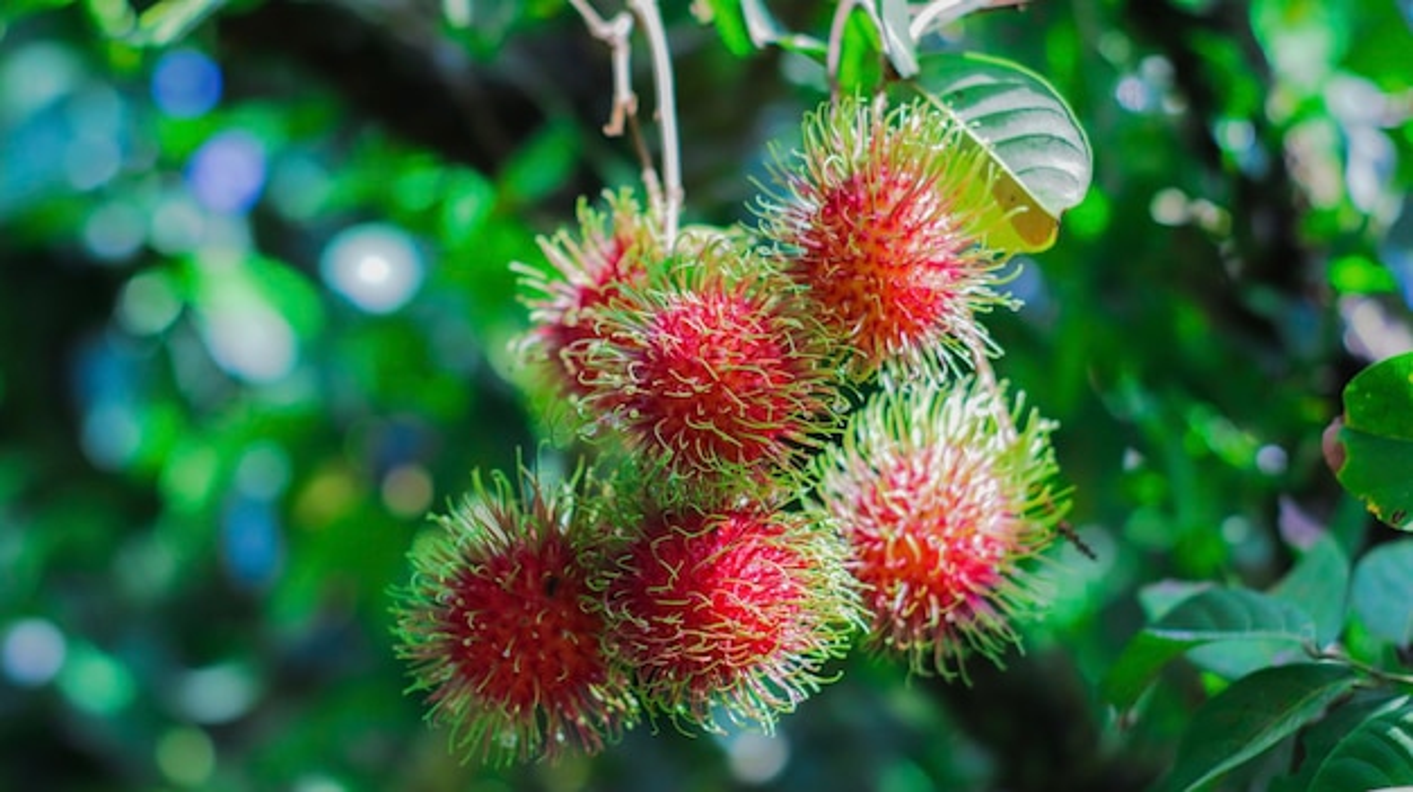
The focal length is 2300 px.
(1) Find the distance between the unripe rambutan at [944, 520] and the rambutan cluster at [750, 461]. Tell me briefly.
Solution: 2.3 inches or so.
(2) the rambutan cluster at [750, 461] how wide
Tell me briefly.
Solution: It measures about 5.2 inches.
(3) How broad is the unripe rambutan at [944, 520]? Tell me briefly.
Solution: Probably around 2.1 inches.
